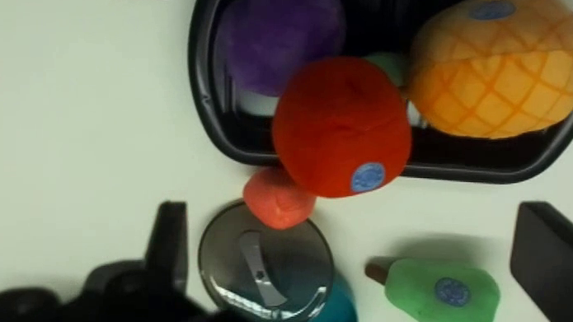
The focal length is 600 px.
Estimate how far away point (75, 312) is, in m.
0.114
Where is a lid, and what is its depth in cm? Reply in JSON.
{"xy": [269, 272], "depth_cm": 47.1}
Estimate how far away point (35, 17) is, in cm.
44.1
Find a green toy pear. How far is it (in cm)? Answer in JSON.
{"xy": [442, 301], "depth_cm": 44.1}
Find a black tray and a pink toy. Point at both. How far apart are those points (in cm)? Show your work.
Black tray: pixel (467, 170), depth ≈ 41.0 cm
Pink toy: pixel (279, 198), depth ≈ 41.9 cm
Offset in the image plane ≈ 12.9 cm
Depth offset = 41.9 - 41.0 = 0.9 cm
Total distance = sqrt(offset in the image plane^2 + depth offset^2) = sqrt(12.9^2 + 0.9^2) = 12.9 cm
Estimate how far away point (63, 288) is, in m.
0.573
